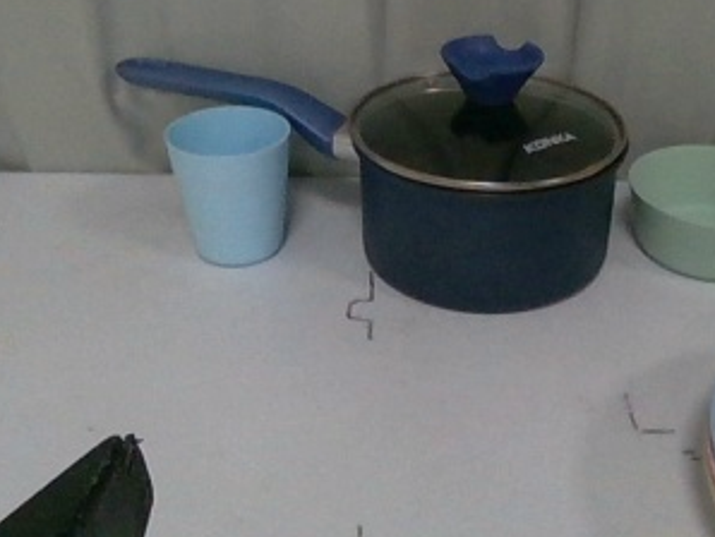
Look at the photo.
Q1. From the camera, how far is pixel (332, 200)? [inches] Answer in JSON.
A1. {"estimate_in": 27.1}

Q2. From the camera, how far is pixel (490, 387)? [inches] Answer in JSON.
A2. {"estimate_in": 20.1}

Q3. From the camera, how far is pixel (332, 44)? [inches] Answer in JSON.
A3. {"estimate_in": 25.2}

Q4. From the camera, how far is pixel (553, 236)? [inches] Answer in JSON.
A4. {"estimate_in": 21.4}

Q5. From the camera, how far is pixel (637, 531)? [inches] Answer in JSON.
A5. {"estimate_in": 16.6}

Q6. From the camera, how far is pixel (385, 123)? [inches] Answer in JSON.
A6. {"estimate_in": 22.7}

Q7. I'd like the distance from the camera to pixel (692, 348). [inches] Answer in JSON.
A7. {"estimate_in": 21.0}

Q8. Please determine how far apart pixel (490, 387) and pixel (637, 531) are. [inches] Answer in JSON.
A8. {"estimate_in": 4.6}

